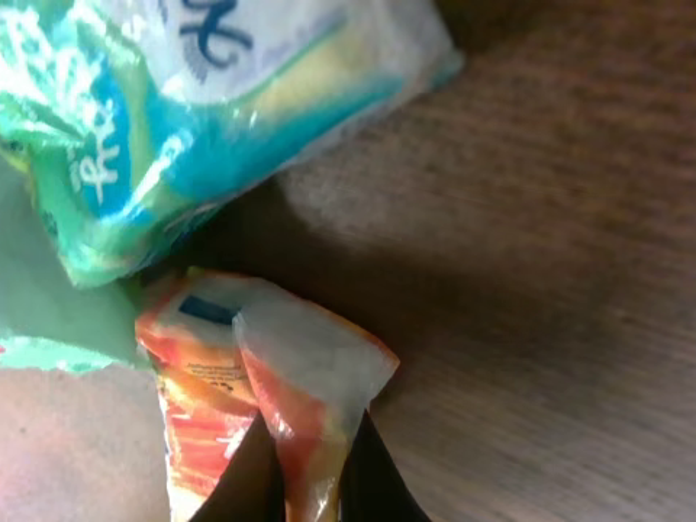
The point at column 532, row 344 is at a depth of 8 centimetres.
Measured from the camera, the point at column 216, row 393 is 9 centimetres away.
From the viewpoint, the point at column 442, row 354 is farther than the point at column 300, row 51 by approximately 3 centimetres.
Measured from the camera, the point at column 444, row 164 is 7 centimetres away.
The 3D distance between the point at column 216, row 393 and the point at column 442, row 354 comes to 4 centimetres.
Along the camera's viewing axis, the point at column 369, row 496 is 6 centimetres out.
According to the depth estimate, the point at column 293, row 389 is 7 centimetres from the camera.
